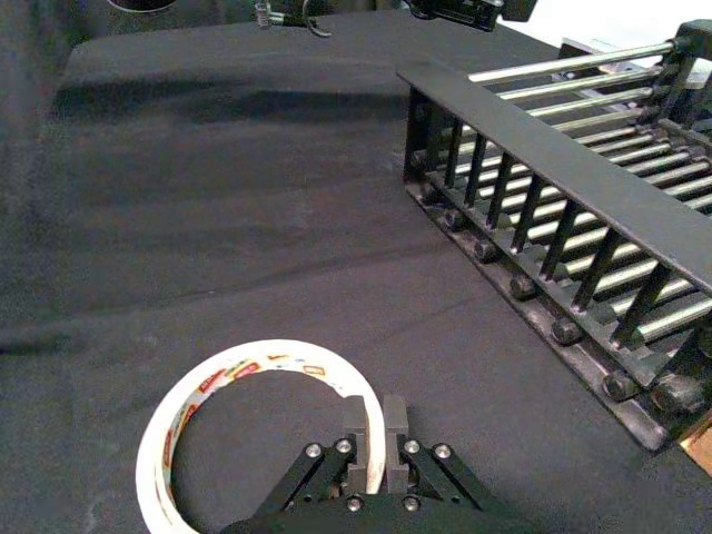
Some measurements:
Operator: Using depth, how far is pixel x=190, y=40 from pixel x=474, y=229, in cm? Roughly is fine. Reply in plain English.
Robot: The actual distance between pixel x=190, y=40 and pixel x=474, y=229 is close to 58 cm.
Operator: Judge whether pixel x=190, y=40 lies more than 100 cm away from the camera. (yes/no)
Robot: no
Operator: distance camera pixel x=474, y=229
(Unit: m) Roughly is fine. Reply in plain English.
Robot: From the lens, pixel x=474, y=229 is about 0.27 m away.
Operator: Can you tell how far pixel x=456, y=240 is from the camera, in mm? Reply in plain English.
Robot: Pixel x=456, y=240 has a depth from the camera of 269 mm.
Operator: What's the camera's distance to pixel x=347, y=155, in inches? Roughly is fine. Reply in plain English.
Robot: The camera is separated from pixel x=347, y=155 by 14 in.
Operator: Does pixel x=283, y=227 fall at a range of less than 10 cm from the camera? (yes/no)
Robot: no
